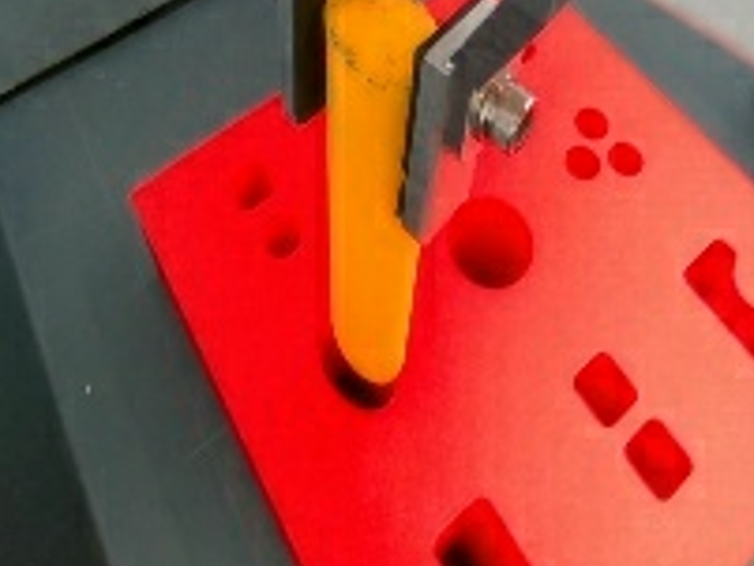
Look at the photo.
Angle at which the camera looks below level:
59°
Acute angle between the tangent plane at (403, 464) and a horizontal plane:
1°
